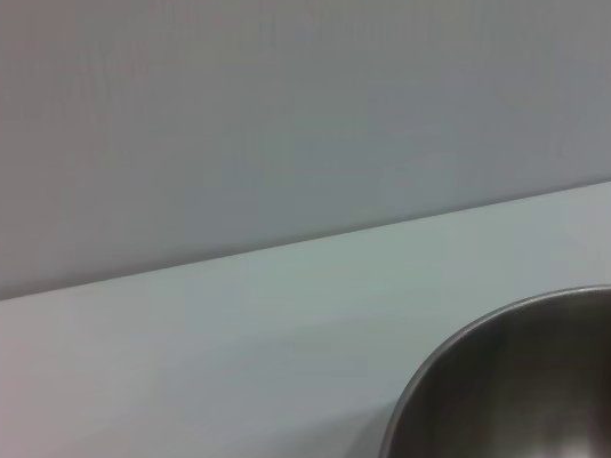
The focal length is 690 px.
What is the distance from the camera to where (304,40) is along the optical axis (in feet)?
1.206

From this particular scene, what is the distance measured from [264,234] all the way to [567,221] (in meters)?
0.199

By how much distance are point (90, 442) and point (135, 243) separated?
0.129 m

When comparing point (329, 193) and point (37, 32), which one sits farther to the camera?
point (329, 193)

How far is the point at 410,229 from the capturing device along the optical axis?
1.514 feet

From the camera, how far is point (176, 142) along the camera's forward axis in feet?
1.258

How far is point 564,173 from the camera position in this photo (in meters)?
0.488

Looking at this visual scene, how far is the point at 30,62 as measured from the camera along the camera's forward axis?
1.096 feet

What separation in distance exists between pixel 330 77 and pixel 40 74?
15.0cm

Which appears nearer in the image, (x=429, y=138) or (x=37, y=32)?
(x=37, y=32)

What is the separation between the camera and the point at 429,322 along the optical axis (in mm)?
392

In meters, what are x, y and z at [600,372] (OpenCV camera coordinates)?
(0.123, 0.060, 0.295)

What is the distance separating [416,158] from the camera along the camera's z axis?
0.440 metres

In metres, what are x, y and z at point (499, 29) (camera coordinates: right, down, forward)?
(0.108, -0.112, 0.398)

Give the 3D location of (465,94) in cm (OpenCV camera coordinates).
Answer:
(9.5, -8.0, 41.9)

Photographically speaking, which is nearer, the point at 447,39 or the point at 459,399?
the point at 459,399

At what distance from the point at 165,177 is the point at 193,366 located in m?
0.108

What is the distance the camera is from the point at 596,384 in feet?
0.974

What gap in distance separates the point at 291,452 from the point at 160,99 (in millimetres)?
191

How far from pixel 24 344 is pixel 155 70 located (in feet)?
0.549

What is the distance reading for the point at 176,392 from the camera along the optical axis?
0.355m
